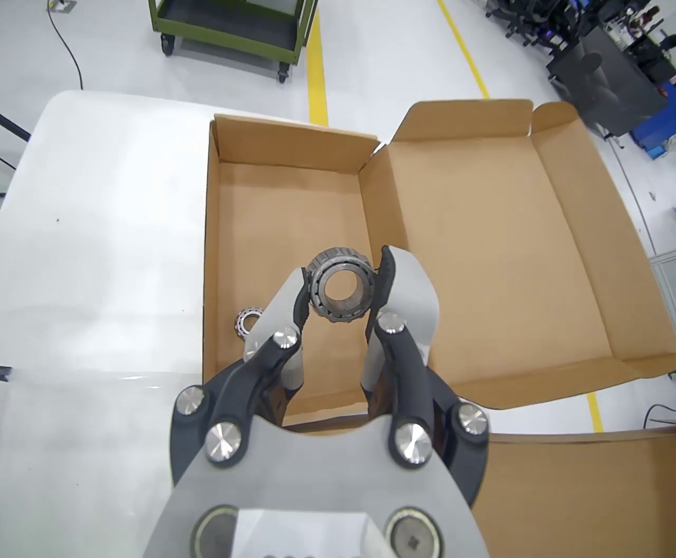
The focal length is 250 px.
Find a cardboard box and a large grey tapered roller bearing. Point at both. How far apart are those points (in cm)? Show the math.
Cardboard box: at (503, 198), depth ≈ 30.7 cm
Large grey tapered roller bearing: at (334, 260), depth ≈ 12.3 cm
Difference in the image plane ≈ 23.1 cm
Depth difference = 30.7 - 12.3 = 18.4 cm
Total distance = √(difference in the image plane² + depth difference²) = √(23.1² + 18.4²) = 29.5 cm
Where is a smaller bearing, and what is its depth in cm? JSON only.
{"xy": [252, 310], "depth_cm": 27.1}
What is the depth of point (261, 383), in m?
0.074
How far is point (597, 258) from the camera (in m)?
0.270
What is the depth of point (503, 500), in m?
0.194
